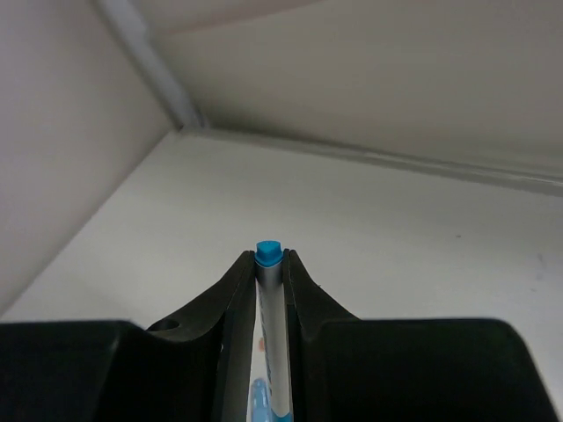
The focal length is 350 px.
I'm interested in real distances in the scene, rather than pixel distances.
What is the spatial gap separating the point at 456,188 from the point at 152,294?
549mm

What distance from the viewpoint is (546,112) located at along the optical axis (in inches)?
18.55

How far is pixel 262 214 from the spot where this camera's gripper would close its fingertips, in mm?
505

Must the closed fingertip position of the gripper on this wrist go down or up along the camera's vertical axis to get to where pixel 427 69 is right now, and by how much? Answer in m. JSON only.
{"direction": "up", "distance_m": 0.226}

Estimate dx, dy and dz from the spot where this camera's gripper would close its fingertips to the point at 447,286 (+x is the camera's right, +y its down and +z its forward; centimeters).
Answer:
(23.5, 8.3, 33.5)

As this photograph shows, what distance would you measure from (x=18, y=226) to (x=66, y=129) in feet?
0.70

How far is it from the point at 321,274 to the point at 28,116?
24.31 inches

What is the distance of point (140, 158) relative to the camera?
0.87m

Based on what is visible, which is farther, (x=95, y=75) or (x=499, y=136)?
(x=95, y=75)

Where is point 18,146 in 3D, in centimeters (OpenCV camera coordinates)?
(-49.9, -12.6, 64.6)

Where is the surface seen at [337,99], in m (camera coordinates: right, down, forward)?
(0.098, -0.206, 0.628)

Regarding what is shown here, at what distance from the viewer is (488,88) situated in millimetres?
478

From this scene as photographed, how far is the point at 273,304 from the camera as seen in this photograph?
141mm

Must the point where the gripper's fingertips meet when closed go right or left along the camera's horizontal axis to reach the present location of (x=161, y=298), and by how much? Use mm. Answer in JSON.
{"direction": "left", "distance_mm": 204}

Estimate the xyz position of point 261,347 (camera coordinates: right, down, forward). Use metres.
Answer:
(-0.031, 0.194, 0.502)

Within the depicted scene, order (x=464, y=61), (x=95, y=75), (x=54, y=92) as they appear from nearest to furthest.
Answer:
(x=464, y=61), (x=54, y=92), (x=95, y=75)

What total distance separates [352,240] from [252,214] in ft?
0.65

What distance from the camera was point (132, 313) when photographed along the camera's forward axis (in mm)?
591

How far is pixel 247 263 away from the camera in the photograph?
126 millimetres

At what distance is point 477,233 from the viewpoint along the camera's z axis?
520 millimetres

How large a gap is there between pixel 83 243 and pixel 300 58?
0.58m

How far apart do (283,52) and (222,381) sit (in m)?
0.61

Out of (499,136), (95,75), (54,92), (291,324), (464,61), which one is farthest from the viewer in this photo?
(95,75)

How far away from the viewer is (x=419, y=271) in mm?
508

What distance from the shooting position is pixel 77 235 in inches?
29.64

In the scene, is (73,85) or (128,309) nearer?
(128,309)

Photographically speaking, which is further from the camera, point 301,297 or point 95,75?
point 95,75
